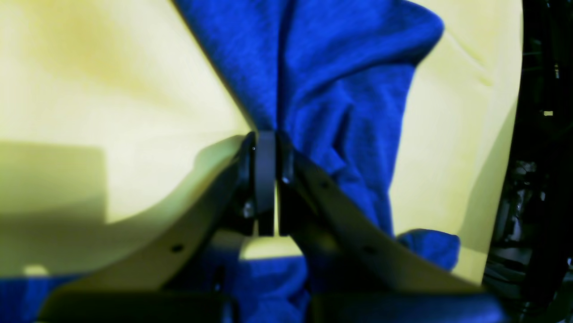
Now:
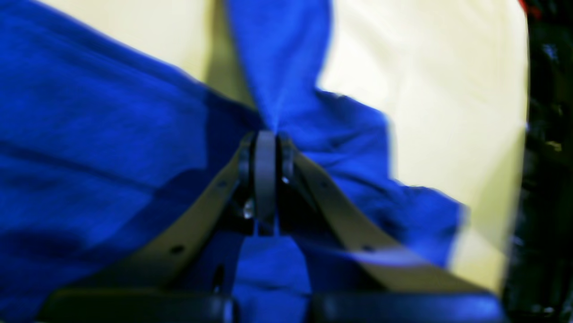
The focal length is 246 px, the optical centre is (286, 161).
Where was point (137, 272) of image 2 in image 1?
on the gripper
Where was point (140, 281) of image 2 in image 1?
on the gripper
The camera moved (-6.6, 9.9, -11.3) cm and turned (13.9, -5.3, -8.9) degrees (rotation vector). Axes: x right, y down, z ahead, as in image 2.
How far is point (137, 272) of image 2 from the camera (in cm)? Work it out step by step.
Same point in image 1: it moves with the camera, so can't triangulate
Depth ≈ 5.0 cm
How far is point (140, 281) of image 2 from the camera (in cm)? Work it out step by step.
Same point in image 1: it moves with the camera, so can't triangulate
Depth ≈ 4.8 cm
